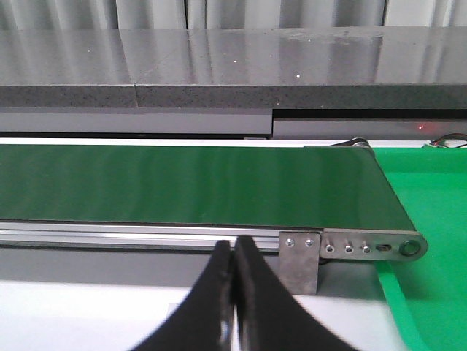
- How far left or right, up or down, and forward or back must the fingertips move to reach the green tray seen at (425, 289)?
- 16.5 centimetres right, 13.6 centimetres down, 15.3 centimetres forward.
